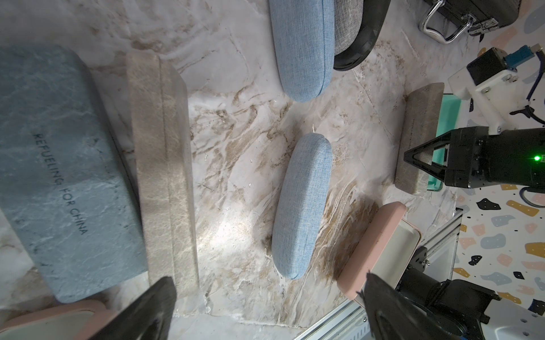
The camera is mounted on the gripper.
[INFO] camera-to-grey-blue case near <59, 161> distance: 123 mm
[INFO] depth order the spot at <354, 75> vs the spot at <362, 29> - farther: The spot at <354, 75>
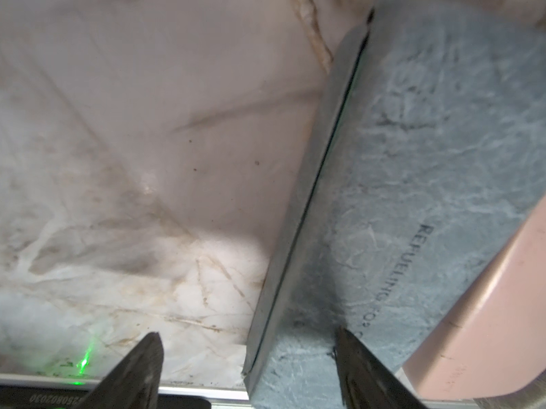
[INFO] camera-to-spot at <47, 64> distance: 65 mm
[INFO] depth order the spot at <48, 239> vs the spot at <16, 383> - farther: The spot at <16, 383>
